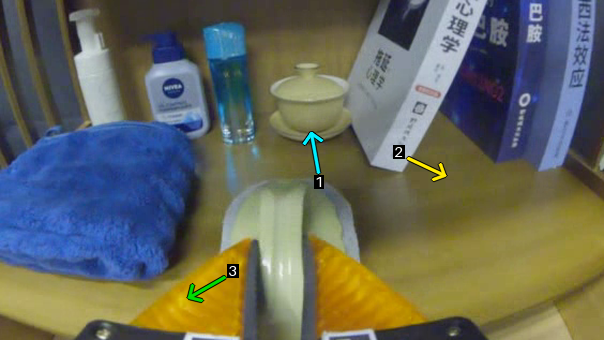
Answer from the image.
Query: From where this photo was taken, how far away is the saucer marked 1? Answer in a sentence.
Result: Looking through the camera, the saucer marked 1 is about 351 mm away.
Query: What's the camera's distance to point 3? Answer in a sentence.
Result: Point 3 appears at a camera distance of 99 mm.
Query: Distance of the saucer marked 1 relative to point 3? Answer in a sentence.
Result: In the real scene, point 3 and the saucer marked 1 are separated by 270 mm, point to point.
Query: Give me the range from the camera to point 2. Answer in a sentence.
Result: Point 2 sits 296 mm from the camera.
